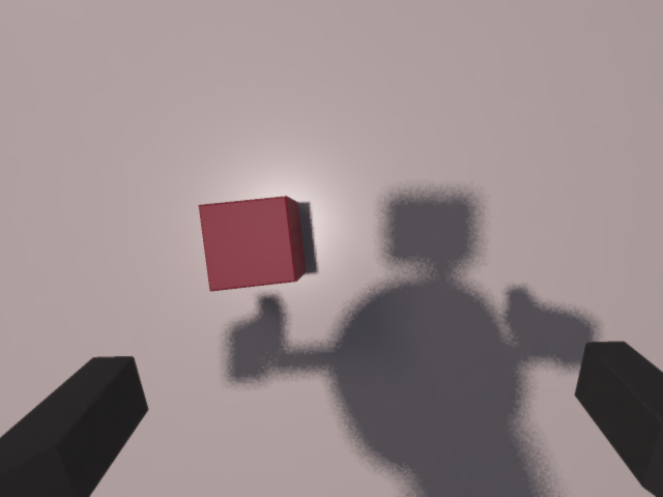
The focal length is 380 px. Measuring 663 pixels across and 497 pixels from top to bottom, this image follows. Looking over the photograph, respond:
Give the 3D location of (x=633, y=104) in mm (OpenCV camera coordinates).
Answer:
(143, -68, 167)

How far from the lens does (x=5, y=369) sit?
18.7cm

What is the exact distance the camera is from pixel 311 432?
0.598 ft

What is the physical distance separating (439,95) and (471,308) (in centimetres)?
10.0

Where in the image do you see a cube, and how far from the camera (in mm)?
(252, 242), 146 mm

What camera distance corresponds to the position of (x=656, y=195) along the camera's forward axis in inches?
6.64

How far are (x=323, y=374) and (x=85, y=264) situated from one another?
0.117 metres

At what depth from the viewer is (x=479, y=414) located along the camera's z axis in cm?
17.8

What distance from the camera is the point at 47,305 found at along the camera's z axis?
18.5 cm

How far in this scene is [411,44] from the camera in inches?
6.75

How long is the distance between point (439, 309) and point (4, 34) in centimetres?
22.5

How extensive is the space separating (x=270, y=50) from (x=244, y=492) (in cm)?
20.3

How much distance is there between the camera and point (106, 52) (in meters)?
0.178

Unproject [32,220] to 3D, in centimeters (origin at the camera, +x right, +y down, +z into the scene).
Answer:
(-13.0, -1.2, 18.4)

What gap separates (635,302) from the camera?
171 millimetres
